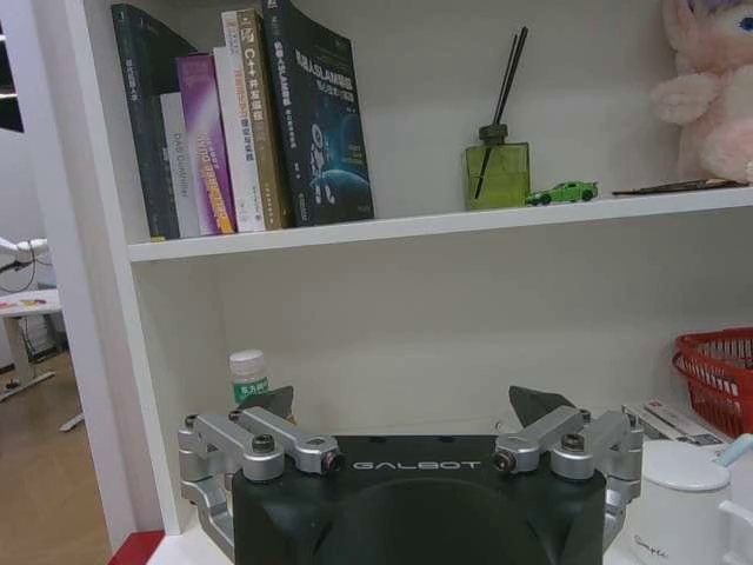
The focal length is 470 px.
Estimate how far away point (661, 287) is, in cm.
72.5
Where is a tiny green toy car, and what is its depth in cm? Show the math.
Location: (562, 193)
Edges: (529, 196), (598, 189)
Apparent size = √((598 − 529)² + (196 − 189)²) = 69 px
Actual size ≈ 7.3 cm
Depth = focal length × actual size / apparent size = 470 × 7.3 / 69 = 49.7 cm
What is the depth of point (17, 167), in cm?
409.6
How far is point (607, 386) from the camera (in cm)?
75.4
